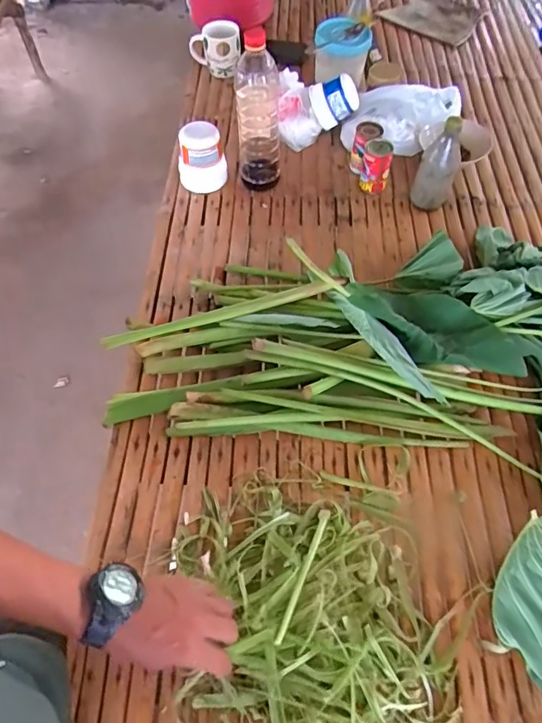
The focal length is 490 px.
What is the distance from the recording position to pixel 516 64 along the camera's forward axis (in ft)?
3.909

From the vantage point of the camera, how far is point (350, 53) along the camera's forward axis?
1.052 metres

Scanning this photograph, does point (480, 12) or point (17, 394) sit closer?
point (480, 12)

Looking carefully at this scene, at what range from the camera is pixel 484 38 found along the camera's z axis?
49.43 inches

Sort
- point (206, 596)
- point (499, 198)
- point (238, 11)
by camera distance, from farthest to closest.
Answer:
point (238, 11)
point (499, 198)
point (206, 596)

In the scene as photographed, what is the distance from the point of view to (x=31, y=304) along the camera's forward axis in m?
1.805

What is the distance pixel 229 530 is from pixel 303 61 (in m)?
1.090

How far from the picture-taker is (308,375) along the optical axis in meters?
0.717

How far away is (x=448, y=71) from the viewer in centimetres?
113.9

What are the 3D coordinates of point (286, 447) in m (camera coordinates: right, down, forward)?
(0.022, 0.121, 0.699)

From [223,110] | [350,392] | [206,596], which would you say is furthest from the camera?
[223,110]

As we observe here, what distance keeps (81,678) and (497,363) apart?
26.34 inches

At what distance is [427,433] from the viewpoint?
0.691 metres

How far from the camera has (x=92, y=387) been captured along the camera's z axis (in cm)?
161.2

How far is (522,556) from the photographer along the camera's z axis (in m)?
0.570

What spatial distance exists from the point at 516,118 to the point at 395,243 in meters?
0.497

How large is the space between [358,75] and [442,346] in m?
0.722

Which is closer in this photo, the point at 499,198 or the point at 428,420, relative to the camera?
the point at 428,420

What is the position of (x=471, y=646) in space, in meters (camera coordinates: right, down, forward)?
(0.229, 0.326, 0.565)

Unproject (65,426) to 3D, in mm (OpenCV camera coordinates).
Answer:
(-647, 204, 1556)

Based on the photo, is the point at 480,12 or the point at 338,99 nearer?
the point at 338,99

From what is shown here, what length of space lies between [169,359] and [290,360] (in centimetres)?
18.6

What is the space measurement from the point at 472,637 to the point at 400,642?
8.9 cm
